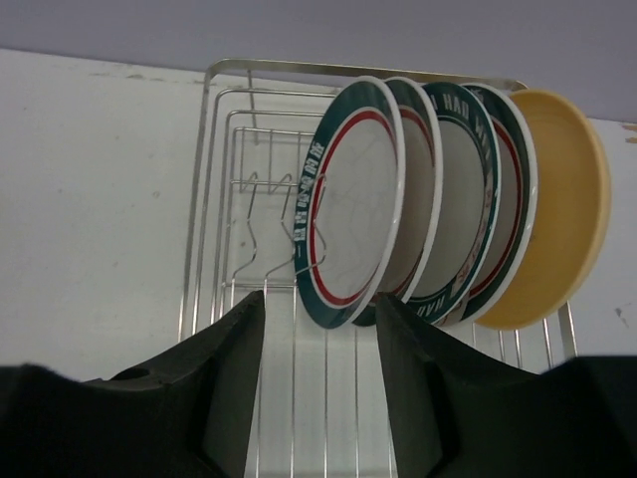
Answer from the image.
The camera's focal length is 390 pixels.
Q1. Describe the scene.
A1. A metal wire rack sits on a white surface, with several plates standing upright toward its right side. Most are white with dark green rims, and one is plain yellow-orange. Two dark gripper fingers reach in from the bottom of the view.

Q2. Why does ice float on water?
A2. Ice is less dense than liquid water because water expands as it freezes.

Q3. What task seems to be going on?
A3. Handling plates in a rack.

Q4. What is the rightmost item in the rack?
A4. It is a yellow-orange plate.

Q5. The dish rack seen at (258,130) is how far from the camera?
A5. Around 44.4 cm.

